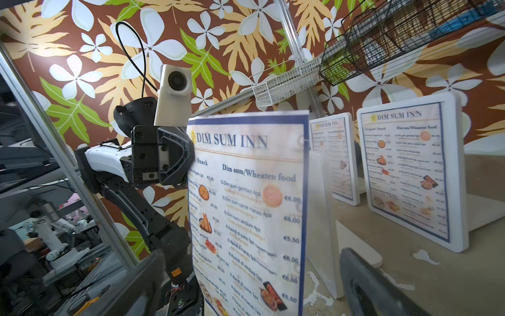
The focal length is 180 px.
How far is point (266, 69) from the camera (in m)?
0.80
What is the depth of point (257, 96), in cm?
77.0
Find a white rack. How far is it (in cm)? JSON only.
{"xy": [272, 91], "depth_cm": 67.9}
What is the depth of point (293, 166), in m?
0.10
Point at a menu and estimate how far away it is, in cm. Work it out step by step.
Location: (402, 134)
Edges: (399, 107), (407, 222)
Apparent size = √((407 - 399)² + (222 - 107)²) = 115 px
Actual size ≈ 20.0 cm
Depth = focal length · actual size / apparent size = 180 · 20.0 / 115 = 31.3 cm
